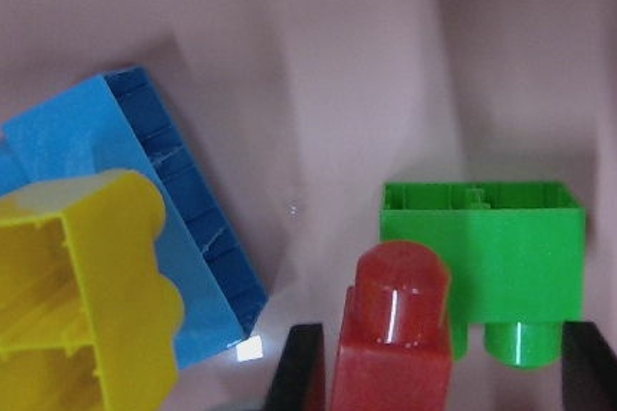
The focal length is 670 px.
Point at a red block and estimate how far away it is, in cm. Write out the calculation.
Position in the image: (391, 378)
Opposite edges: (339, 344), (451, 360)
Span in the image = sqrt((451 - 339)^2 + (360 - 344)^2) = 113 px
Actual span: about 3.0 cm
Distance = focal length * actual span / span in the image = 670 * 3.0 / 113 = 17.8 cm
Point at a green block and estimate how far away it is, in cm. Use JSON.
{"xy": [509, 239], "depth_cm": 22.0}
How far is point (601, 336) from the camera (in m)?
0.144
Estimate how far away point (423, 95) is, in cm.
24.8
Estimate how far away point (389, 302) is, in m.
0.182
